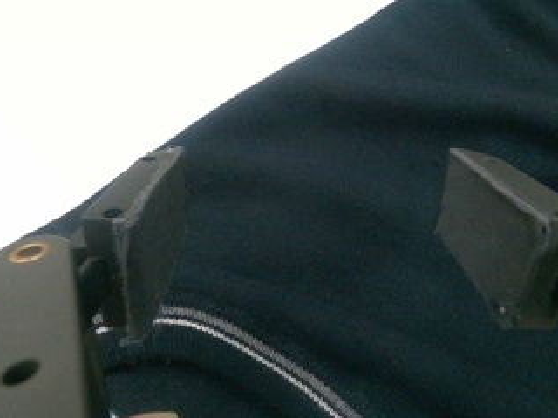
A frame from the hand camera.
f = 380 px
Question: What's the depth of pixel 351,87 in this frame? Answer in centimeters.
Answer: 23

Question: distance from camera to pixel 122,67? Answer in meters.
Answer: 0.28

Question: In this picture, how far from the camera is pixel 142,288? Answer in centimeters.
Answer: 9

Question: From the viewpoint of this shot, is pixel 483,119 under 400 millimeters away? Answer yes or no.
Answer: Yes

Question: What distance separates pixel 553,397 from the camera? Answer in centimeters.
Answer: 15

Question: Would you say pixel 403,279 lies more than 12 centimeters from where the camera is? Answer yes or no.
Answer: Yes

